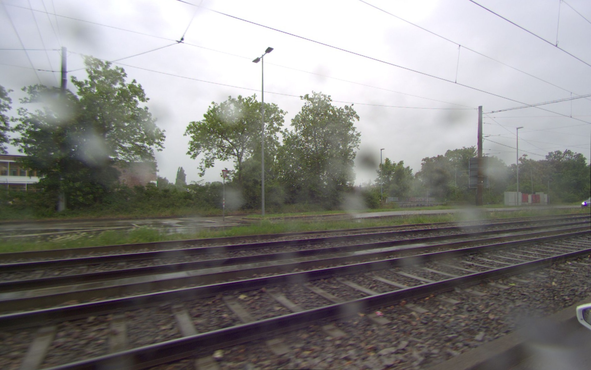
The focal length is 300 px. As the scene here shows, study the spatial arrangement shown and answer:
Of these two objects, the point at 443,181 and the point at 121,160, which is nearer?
the point at 121,160

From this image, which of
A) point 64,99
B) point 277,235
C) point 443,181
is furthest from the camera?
point 443,181

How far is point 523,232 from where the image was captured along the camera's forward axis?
34.5 ft

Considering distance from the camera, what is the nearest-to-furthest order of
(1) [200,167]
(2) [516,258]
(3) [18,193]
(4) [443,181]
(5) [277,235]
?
1. (2) [516,258]
2. (5) [277,235]
3. (3) [18,193]
4. (1) [200,167]
5. (4) [443,181]

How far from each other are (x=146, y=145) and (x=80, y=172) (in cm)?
558

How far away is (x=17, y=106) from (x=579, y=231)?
1344 inches

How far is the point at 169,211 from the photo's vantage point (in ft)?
83.6

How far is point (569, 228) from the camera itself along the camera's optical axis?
1091 centimetres

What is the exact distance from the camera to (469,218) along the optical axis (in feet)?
48.8

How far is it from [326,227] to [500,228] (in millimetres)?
6845

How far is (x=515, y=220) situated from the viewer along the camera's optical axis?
15290 millimetres

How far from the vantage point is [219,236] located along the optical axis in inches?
347

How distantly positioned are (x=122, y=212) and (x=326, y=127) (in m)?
27.7

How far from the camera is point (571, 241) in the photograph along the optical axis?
9049 mm

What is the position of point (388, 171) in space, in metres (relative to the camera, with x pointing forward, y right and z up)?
(52.62, 15.81, 2.56)

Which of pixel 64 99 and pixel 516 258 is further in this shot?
pixel 64 99

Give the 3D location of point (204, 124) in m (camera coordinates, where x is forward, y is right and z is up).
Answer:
(26.99, -8.32, 5.36)

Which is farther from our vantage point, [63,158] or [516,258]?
[63,158]

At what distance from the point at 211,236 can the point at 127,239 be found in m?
2.14

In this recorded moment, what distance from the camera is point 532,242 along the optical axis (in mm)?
8885

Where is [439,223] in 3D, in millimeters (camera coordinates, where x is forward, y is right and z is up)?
(13246, 6178, -1532)

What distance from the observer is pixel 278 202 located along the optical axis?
107 feet

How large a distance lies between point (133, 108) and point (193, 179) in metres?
8.16
